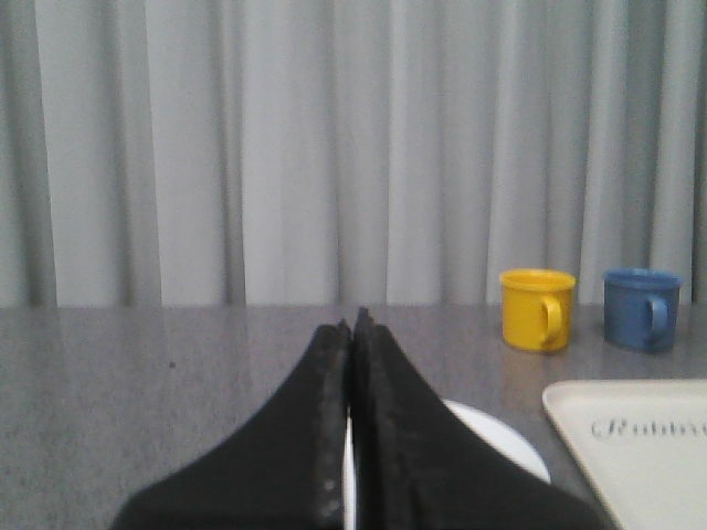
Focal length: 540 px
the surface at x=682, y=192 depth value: 71.5 centimeters.
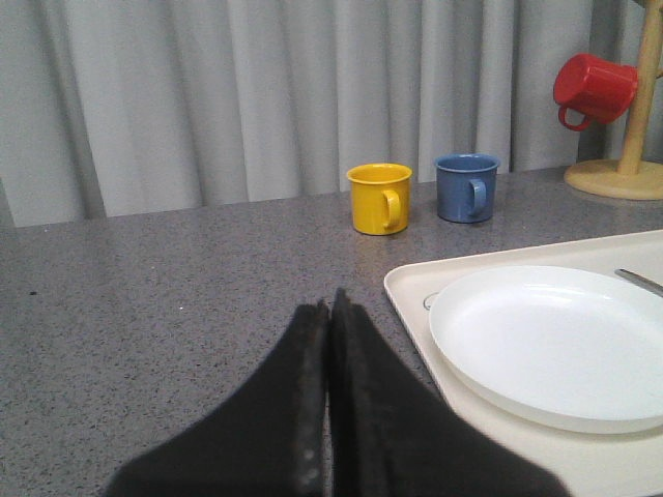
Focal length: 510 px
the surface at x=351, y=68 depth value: 71.5 centimeters.
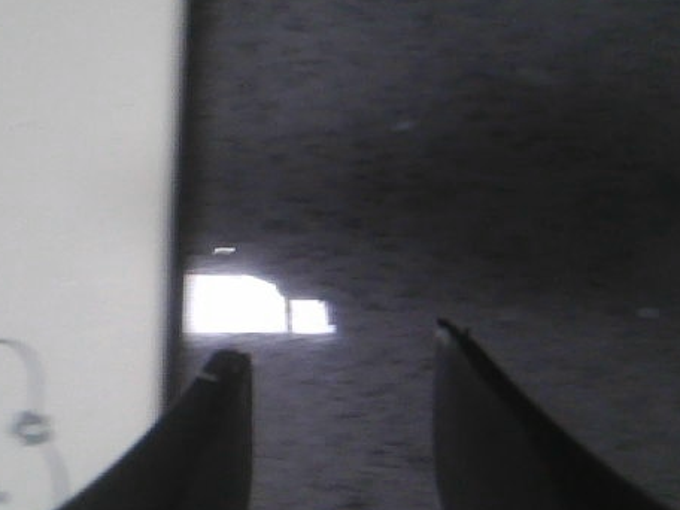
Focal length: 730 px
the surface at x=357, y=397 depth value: 22.1 centimeters.
